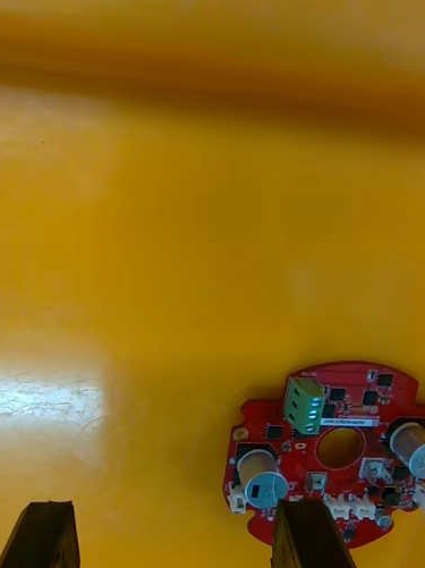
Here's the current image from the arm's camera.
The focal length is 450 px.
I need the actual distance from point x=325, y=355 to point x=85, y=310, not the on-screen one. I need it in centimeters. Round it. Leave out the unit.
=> 9
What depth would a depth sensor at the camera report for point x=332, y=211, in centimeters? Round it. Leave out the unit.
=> 15
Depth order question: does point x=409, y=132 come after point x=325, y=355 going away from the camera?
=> Nope.
